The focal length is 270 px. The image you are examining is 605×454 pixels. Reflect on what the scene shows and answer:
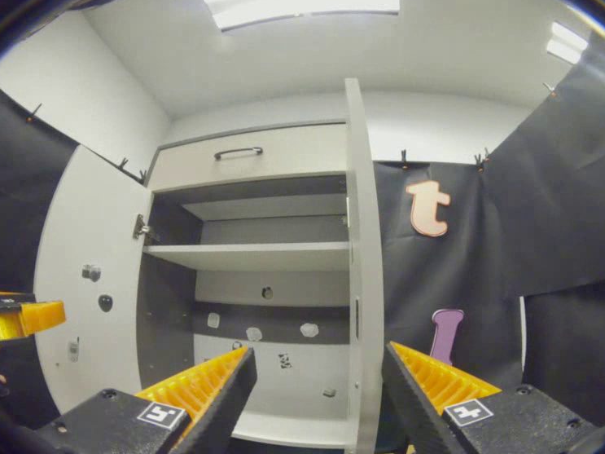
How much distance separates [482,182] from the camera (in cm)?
92.5

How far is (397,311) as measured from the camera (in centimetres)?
80.5

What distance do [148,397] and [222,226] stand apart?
67.5 centimetres

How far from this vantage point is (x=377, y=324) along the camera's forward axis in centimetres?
14.6

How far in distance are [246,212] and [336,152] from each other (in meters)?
0.30

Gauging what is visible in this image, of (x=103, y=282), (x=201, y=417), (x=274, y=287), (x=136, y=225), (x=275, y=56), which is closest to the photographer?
(x=201, y=417)

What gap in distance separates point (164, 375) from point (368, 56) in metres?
2.37

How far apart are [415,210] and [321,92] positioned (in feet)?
5.53

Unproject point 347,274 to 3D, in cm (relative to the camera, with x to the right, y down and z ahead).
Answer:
(10.8, 12.8, 60.5)

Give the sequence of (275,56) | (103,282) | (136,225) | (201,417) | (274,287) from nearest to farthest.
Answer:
1. (201,417)
2. (103,282)
3. (136,225)
4. (274,287)
5. (275,56)

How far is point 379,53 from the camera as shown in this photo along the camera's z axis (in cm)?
152.1

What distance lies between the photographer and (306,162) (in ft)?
1.61

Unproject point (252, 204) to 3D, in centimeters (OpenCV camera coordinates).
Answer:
(-11.7, -6.2, 60.2)

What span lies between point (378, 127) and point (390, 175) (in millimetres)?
917

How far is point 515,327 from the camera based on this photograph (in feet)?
2.22

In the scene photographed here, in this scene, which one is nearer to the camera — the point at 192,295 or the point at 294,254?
the point at 294,254

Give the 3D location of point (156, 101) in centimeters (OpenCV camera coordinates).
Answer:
(-133.4, -132.5, 184.1)

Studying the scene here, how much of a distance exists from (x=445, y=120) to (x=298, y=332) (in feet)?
6.64

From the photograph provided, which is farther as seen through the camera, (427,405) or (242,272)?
(242,272)

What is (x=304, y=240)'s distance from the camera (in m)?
0.66

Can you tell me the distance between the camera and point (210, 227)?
72.3 centimetres

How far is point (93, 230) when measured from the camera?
350 millimetres

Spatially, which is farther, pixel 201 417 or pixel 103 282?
pixel 103 282
